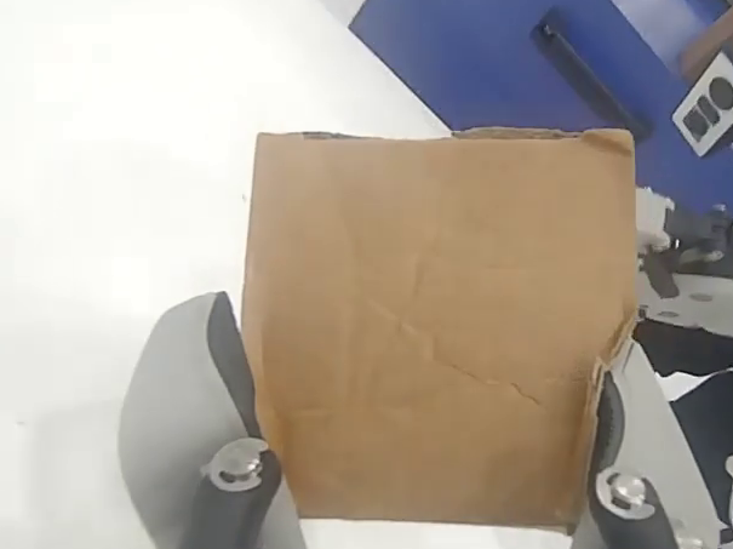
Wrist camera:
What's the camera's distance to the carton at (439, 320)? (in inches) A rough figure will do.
5
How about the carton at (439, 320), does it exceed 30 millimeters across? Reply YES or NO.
YES
